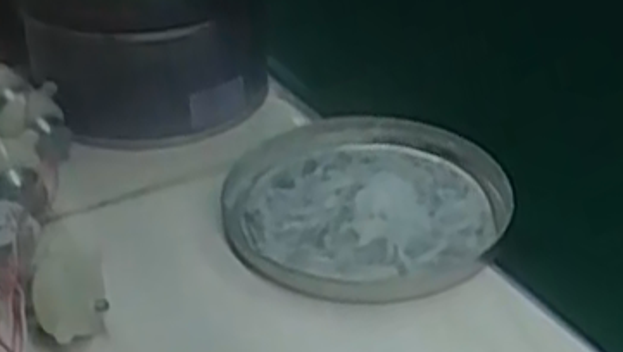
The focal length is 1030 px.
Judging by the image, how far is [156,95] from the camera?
57.0cm

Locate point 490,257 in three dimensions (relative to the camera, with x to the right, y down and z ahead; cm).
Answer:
(7.9, 3.6, 44.9)

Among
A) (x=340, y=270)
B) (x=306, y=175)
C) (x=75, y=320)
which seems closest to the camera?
(x=75, y=320)

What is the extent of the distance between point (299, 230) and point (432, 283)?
0.240ft

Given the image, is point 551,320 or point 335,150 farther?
point 335,150

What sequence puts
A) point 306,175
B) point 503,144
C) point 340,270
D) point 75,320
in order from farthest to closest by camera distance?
point 503,144 → point 306,175 → point 340,270 → point 75,320

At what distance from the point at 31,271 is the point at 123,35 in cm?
14.0

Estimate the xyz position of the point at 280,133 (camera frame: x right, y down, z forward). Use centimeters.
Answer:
(-1.6, -2.2, 54.1)

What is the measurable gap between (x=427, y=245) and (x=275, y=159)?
0.10 metres

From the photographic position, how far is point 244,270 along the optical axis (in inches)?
17.17

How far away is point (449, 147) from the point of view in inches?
20.01

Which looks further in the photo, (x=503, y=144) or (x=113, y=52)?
(x=503, y=144)

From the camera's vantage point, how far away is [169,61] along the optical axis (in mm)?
520

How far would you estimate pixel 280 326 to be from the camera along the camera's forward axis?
41.1cm

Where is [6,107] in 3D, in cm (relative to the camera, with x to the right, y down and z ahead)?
(-14.8, -3.3, 51.3)

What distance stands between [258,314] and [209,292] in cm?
2.3

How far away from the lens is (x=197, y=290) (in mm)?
427

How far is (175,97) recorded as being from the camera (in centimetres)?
56.9

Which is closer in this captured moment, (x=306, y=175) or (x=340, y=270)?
(x=340, y=270)

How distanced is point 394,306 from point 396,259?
0.100 ft

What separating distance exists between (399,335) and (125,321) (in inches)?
4.27

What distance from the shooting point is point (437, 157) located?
514mm

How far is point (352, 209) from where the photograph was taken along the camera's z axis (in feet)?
1.57
